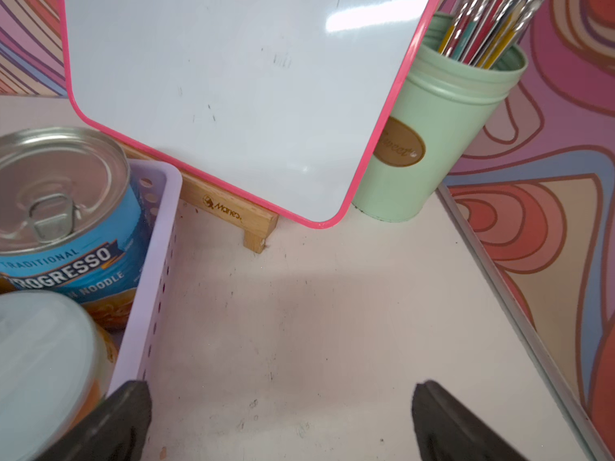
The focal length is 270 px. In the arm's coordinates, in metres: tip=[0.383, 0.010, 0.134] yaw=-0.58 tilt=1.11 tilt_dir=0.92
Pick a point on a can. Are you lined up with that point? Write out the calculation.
Can: pixel (36, 201)
Where the gripper would land if lowered vertically: (261, 429)
Offset right in the image ≈ -0.128 m
Offset up in the image ≈ 0.081 m
Image right, in the arm's axes = (cos(yaw), sin(yaw)) = (cos(-0.58), sin(-0.58)) = (0.836, -0.548)
Image up, in the arm's axes = (-sin(yaw), cos(yaw)) = (0.548, 0.836)
Move = offset right * image right + offset up * image up = -0.128 * (0.836, -0.548) + 0.081 * (0.548, 0.836) = (-0.063, 0.138) m
New position = tip + move = (0.383, 0.010) + (-0.063, 0.138) = (0.320, 0.148) m
Distance to move = sqrt((-0.063)^2 + 0.138^2) = 0.152 m
Lined up (within 0.02 m)? 0.152 >= 0.02, so no
